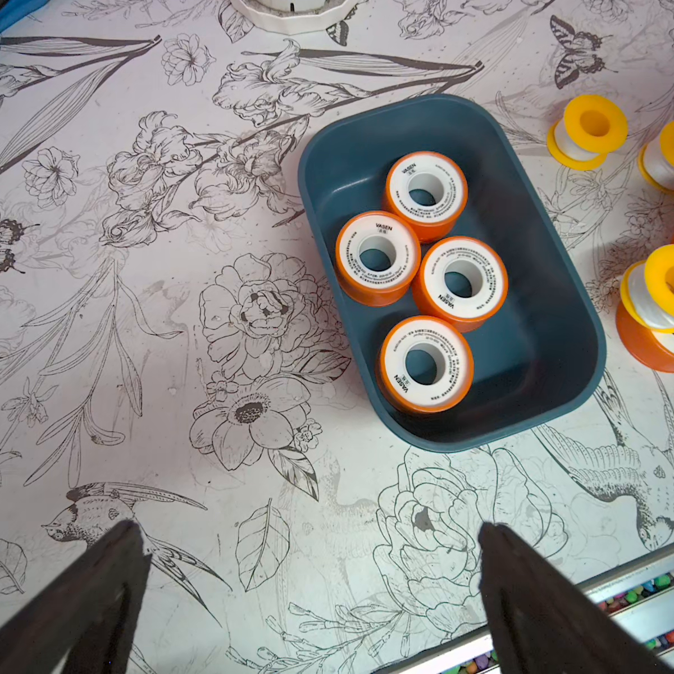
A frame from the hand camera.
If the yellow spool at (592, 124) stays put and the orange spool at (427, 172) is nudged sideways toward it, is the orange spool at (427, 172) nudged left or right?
right

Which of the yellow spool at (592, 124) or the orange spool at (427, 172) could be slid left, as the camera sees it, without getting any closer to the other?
the orange spool

